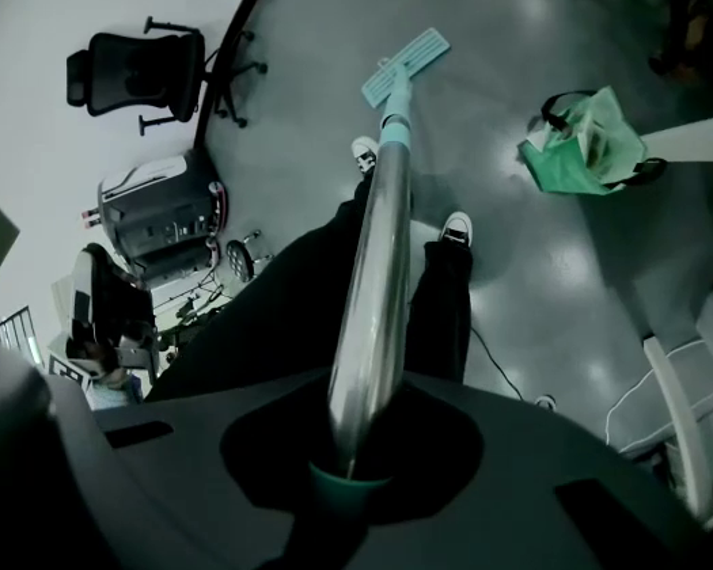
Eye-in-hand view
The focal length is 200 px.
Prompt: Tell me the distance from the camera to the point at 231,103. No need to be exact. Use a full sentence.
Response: In camera coordinates, the point at 231,103 has a depth of 936 millimeters.

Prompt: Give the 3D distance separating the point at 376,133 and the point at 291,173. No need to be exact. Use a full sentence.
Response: In the real scene, the point at 376,133 and the point at 291,173 are separated by 573 millimeters, point to point.

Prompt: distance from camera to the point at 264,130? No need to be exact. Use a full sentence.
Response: The estimated depth of the point at 264,130 from the camera is 1017 millimeters.

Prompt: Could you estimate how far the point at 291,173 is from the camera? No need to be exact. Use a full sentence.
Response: The photo places the point at 291,173 at a depth of 1034 millimeters.

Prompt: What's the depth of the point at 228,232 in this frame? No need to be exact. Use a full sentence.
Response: The range from the camera to the point at 228,232 is 1867 millimeters.

